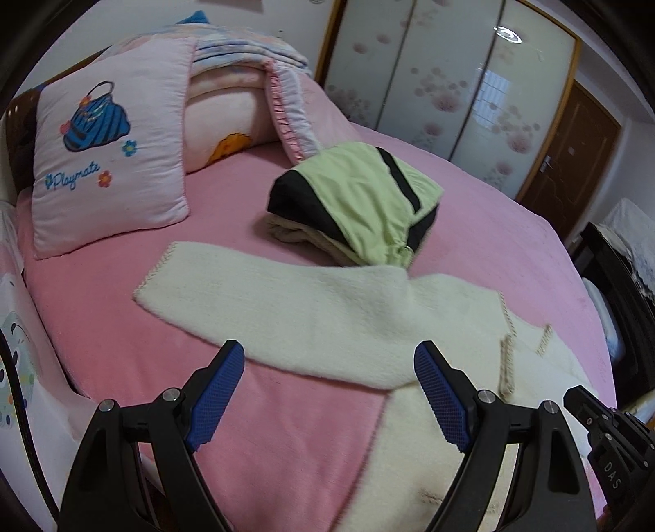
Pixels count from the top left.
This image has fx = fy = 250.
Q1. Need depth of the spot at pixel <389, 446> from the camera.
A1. The camera is 0.23 m from the spot at pixel <389, 446>.

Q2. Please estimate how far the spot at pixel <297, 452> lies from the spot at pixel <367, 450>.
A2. Estimated: 0.08 m.

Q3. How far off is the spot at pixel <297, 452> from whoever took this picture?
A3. 0.22 m, roughly.

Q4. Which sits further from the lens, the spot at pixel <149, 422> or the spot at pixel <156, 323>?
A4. That's the spot at pixel <156, 323>.

